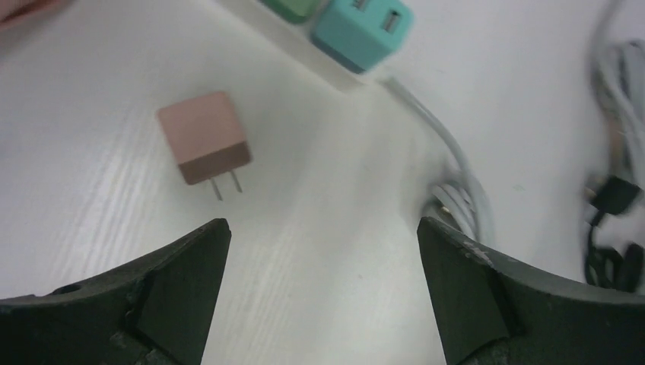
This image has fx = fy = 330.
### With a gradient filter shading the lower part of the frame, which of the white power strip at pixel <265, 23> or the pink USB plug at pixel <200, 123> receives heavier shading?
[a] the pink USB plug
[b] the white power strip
[a] the pink USB plug

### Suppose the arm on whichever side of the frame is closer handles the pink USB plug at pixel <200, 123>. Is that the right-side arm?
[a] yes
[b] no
[b] no

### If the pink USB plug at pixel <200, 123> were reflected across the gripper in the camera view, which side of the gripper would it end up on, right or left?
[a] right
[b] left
[a] right

